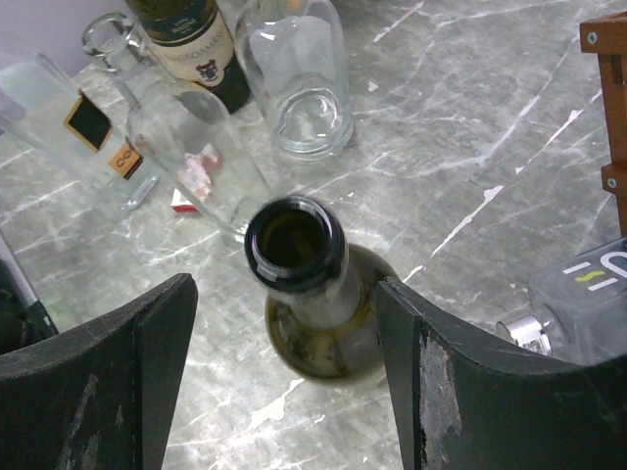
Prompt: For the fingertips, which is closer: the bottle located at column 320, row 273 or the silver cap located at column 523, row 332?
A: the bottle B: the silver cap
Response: A: the bottle

